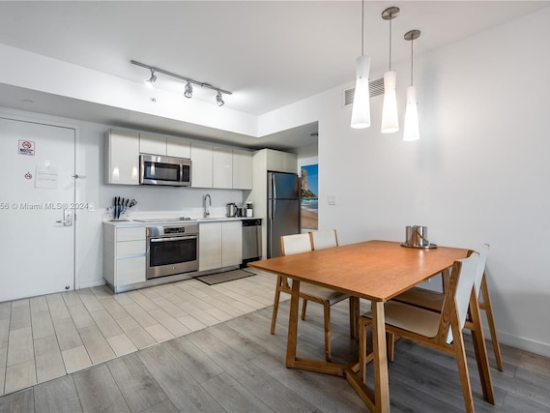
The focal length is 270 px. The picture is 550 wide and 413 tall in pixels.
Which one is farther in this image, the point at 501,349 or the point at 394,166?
the point at 394,166

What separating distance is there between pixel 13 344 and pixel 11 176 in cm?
198

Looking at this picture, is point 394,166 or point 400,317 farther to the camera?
point 394,166

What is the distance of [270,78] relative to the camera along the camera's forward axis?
3168 mm

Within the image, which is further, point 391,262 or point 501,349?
point 501,349

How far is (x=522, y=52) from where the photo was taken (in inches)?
84.1

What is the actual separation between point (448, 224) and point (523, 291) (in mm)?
714

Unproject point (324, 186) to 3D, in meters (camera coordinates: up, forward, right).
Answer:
(0.26, 3.54, 0.64)

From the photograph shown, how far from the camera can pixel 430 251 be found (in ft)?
7.15

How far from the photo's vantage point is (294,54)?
2.67 meters

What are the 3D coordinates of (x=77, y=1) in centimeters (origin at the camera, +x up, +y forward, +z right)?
(146, 193, -141)

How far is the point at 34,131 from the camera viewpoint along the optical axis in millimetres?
3255

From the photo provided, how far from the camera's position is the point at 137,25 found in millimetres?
2204

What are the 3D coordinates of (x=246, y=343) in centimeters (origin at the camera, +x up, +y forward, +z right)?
(-111, 220, -23)

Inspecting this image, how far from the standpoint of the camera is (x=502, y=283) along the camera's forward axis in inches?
88.1

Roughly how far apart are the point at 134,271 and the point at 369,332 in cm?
283

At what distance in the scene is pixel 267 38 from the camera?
2403mm

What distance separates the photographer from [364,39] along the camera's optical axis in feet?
7.95

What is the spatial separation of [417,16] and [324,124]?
1.53 meters

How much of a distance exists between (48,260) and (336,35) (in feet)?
13.4

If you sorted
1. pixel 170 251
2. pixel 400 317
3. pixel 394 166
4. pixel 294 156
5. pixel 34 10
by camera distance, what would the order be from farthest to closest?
pixel 294 156 → pixel 170 251 → pixel 394 166 → pixel 34 10 → pixel 400 317

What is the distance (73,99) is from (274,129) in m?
2.48

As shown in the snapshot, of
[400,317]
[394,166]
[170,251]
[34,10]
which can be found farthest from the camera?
[170,251]
